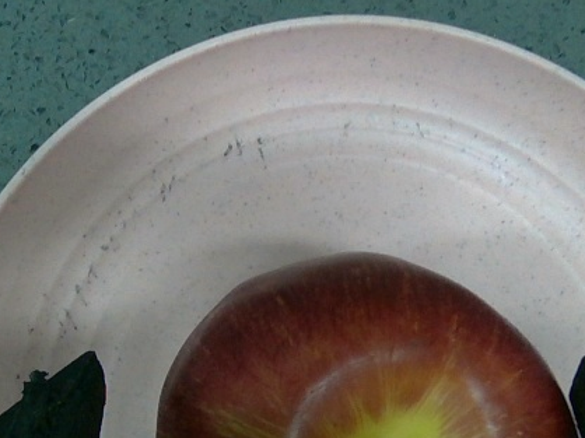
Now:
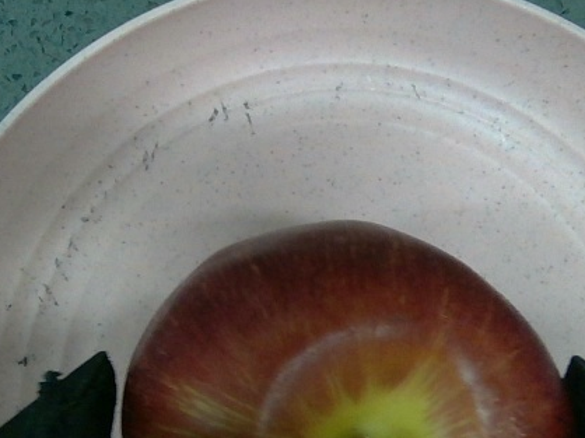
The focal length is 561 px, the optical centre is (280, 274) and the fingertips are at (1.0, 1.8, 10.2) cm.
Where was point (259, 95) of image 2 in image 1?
[272, 132]
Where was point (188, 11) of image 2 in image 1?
[207, 55]
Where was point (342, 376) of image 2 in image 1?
[363, 397]
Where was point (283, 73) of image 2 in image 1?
[294, 111]
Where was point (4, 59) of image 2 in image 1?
[30, 93]
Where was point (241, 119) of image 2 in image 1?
[254, 154]
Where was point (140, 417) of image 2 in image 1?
out of view
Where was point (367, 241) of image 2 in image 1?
[381, 272]
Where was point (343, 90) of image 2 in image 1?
[351, 128]
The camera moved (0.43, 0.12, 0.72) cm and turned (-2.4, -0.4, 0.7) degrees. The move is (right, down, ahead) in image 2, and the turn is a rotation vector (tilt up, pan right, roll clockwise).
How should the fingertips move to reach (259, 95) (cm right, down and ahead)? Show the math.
In image 1: (272, 132)
Lens distortion: small
With the camera's turn undone = (272, 132) rotated by (2.4, 0.4, -0.7) degrees = (274, 107)
Disparity in x = 274 - 259 = 15 px
Pixels from centre = 274 - 280 = -6 px
Depth = (focal length * move right - pixels from centre * move ahead) / disparity = (561 * 0.43 - (-6) * 0.72) / 15 = (241.23 - (-4.32)) / 15 = 245.55 / 15 = 16.4 cm
Right of the camera = (x - centre x) * depth / focal length = (259 - 280) * 16.4 / 561 = -0.6 cm
Down from the camera = (y - centre y) * depth / focal length = (95 - 274) * 16.4 / 561 = -5.2 cm
Offset = (right, down, depth) - fingertips = (-0.6, -5.2, 16.4) - (1.0, 1.8, 10.2) = (-1.6, -7.0, 6.2) cm
Between the fingers? no
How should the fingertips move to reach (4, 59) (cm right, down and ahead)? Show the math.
In image 1: (30, 93)
Lens distortion: small
With the camera's turn undone = (30, 93) rotated by (2.4, 0.4, -0.7) degrees = (29, 70)
Disparity in x = 29 - 4 = 25 px
Pixels from centre = 29 - 280 = -251 px
Depth = (focal length * move right - pixels from centre * move ahead) / disparity = (561 * 0.43 - (-251) * 0.72) / 25 = (241.23 - (-180.72)) / 25 = 421.95 / 25 = 16.9 cm
Right of the camera = (x - centre x) * depth / focal length = (4 - 280) * 16.9 / 561 = -8.3 cm
Down from the camera = (y - centre y) * depth / focal length = (59 - 274) * 16.9 / 561 = -6.5 cm
Offset = (right, down, depth) - fingertips = (-8.3, -6.5, 16.9) - (1.0, 1.8, 10.2) = (-9.3, -8.3, 6.7) cm
Between the fingers? no
